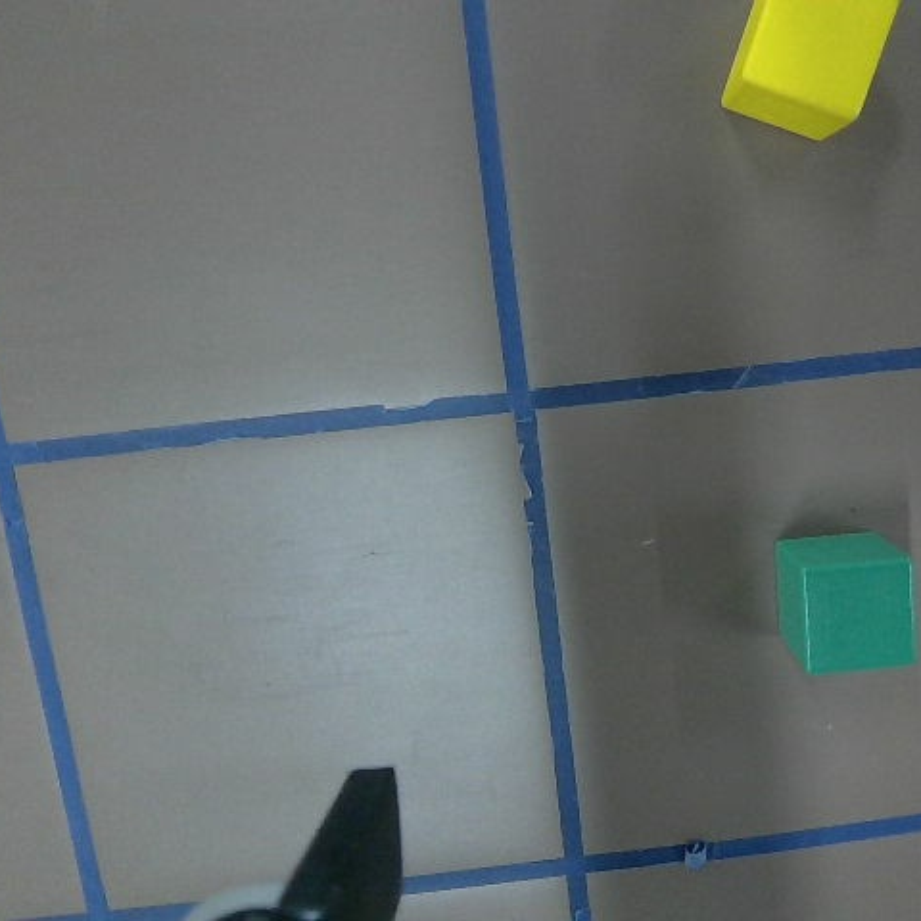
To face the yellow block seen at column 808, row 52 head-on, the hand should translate 2.7 inches right and 7.6 inches up.
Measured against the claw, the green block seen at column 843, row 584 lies right.
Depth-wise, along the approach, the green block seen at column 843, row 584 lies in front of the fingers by 8.6 inches.
